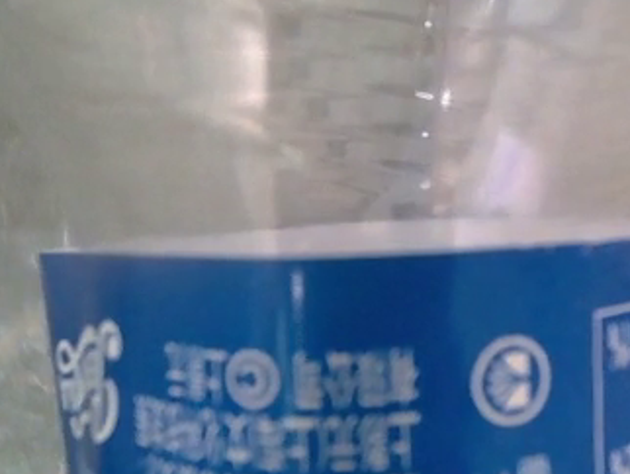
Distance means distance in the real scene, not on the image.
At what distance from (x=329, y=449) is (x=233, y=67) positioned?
233mm

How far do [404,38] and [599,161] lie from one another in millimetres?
82

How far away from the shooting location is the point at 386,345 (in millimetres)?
44

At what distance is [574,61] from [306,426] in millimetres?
251

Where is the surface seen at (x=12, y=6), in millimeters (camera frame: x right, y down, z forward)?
(-99, -76, 271)

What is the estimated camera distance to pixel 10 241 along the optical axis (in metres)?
0.250

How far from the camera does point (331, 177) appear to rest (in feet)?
0.846

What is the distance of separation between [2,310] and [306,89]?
0.390 ft

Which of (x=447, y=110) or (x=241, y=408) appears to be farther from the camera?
(x=447, y=110)

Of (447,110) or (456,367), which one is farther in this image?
(447,110)

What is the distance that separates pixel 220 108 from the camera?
0.857 ft

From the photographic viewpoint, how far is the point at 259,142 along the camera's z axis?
26.0 centimetres

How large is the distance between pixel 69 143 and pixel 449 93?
126mm

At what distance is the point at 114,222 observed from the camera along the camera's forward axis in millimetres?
251

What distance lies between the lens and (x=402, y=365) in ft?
0.144

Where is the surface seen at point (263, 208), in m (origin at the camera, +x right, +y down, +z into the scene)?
(-0.016, -0.009, 0.252)

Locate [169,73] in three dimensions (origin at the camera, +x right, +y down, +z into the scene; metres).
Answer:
(-0.047, -0.053, 0.263)

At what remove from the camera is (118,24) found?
0.267m

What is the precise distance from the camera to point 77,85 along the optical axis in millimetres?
263

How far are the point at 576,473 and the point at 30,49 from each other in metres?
0.258

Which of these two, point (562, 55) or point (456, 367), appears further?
point (562, 55)
